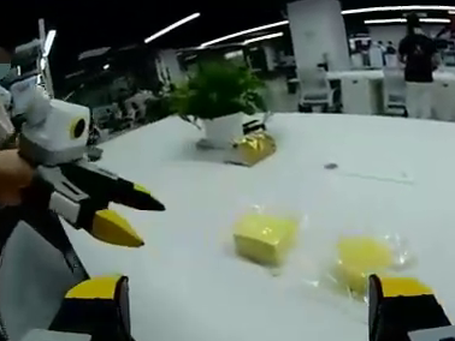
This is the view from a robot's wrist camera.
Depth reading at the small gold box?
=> 77.0cm
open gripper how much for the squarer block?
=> 9.3cm
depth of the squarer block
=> 38.6cm
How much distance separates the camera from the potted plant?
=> 85.7cm
